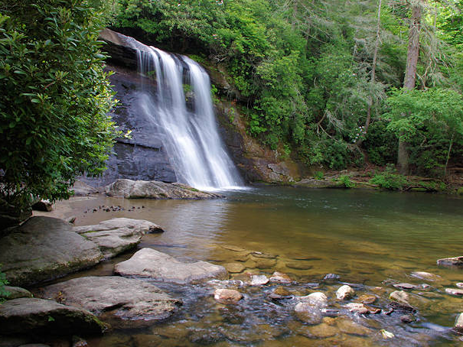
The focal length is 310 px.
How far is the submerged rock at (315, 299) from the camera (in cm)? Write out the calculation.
Opposite edges: (300, 298), (327, 302)
Physical size ≈ 30.5 cm
Size in pixels = √((327 - 300)² + (302 - 298)²) = 27 px
Distance from the camera = focal length × physical size / size in pixels = 310 × 30.5 / 27 = 350.2 cm
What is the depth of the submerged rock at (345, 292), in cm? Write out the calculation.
Opposite edges: (335, 292), (354, 292)
Physical size ≈ 22.1 cm
Size in pixels = 354 - 335 = 19 px
Distance from the camera = focal length × physical size / size in pixels = 310 × 22.1 / 19 = 360.6 cm
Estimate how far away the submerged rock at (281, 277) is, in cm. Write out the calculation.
Opposite edges: (269, 277), (292, 281)
Physical size ≈ 29.6 cm
Size in pixels = √((292 - 269)² + (281 - 277)²) = 23 px
Distance from the camera = focal length × physical size / size in pixels = 310 × 29.6 / 23 = 399.0 cm
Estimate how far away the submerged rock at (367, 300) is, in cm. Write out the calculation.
Opposite edges: (357, 299), (377, 299)
Physical size ≈ 22.7 cm
Size in pixels = 377 - 357 = 20 px
Distance from the camera = focal length × physical size / size in pixels = 310 × 22.7 / 20 = 351.9 cm
